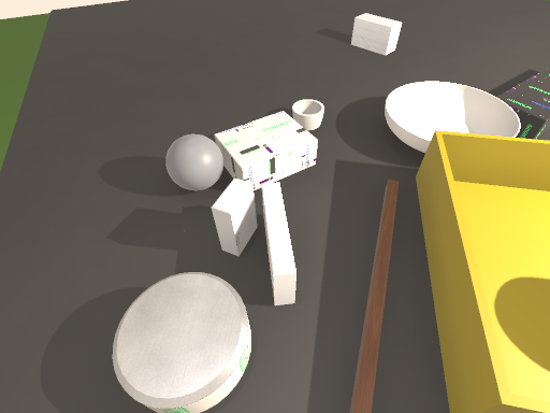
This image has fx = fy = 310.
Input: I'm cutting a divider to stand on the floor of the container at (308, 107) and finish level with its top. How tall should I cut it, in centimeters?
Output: 1.8 centimetres
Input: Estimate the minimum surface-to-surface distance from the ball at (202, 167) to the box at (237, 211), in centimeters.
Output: 4.5 centimetres
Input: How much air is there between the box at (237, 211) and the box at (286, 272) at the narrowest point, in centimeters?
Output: 0.7 centimetres
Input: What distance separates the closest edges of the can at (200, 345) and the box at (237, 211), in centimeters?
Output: 3.7 centimetres
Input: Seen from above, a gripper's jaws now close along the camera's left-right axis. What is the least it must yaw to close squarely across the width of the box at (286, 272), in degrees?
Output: 5°
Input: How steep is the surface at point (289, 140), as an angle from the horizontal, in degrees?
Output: 0°
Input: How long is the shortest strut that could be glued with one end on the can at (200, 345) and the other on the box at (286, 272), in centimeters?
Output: 2.3 centimetres
